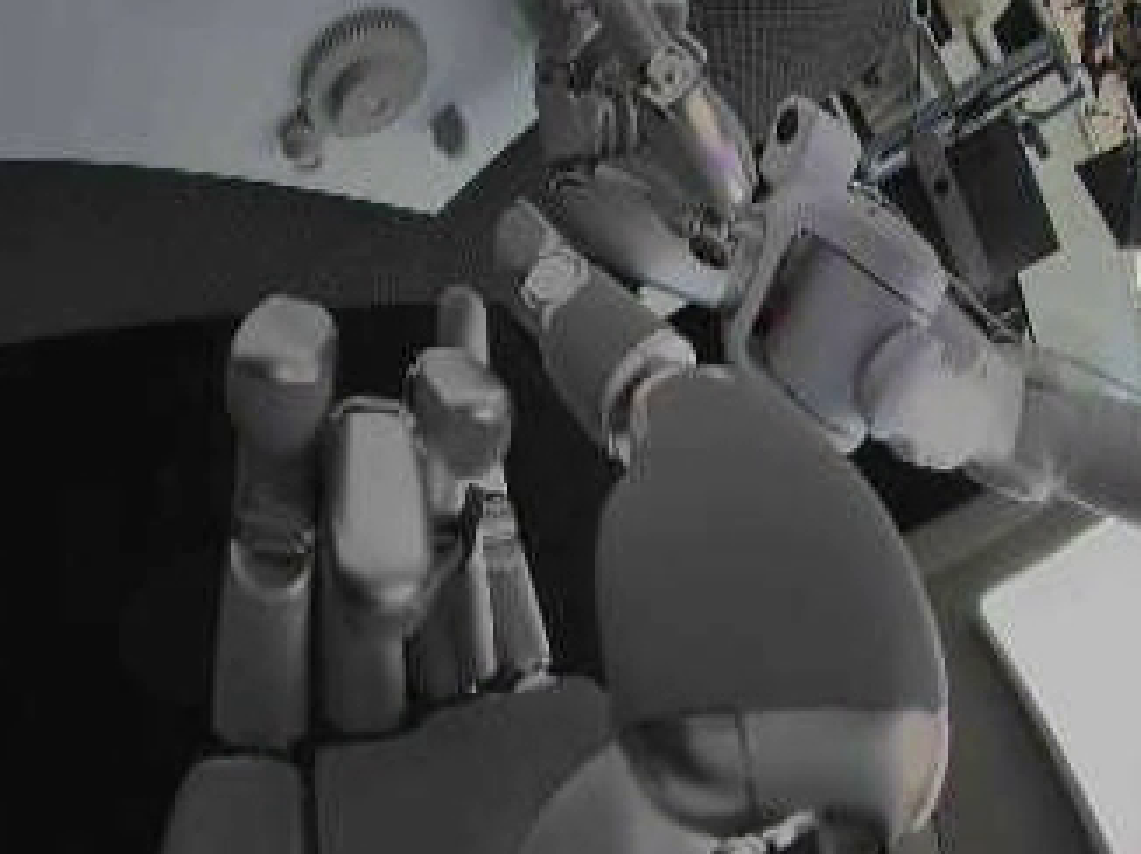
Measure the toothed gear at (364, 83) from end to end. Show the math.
True size ≈ 4.6 cm
Edges: (364, 12), (364, 134)
Apparent size = 134 − 12 = 122 px
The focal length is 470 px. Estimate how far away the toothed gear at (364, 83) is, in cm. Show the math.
Depth = focal length × true size / apparent size = 470 × 4.6 / 122 = 17.7 cm
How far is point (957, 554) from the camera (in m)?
1.892
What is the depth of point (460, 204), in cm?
38.0
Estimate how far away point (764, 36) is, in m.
0.342
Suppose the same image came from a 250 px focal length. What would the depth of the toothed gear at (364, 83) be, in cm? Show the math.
Depth = focal length × true size / apparent size = 250 × 4.6 / 122 = 9.4 cm
